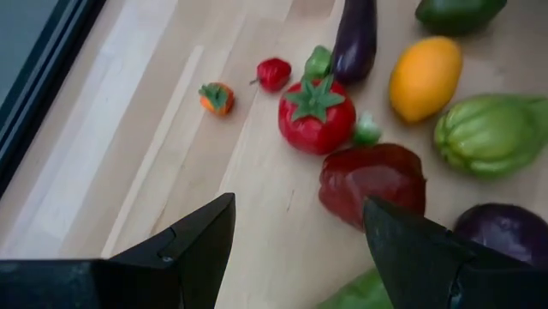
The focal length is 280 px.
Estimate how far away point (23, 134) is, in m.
0.33
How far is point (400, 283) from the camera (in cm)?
8.9
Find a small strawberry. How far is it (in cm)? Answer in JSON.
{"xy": [273, 73], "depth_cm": 28.3}
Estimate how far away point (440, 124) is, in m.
0.24
